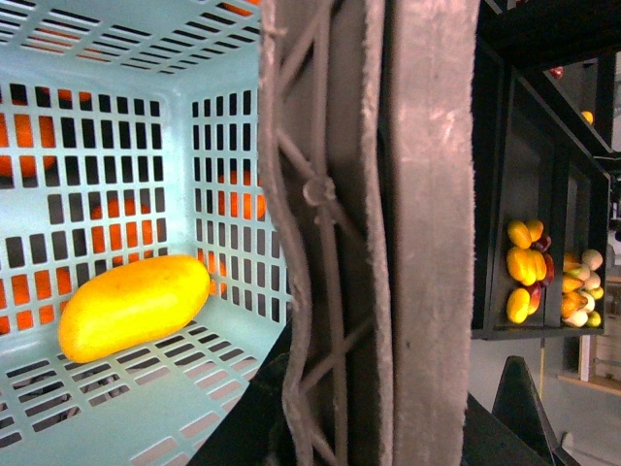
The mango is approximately 2.4 in in width.
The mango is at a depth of 10.9 in.
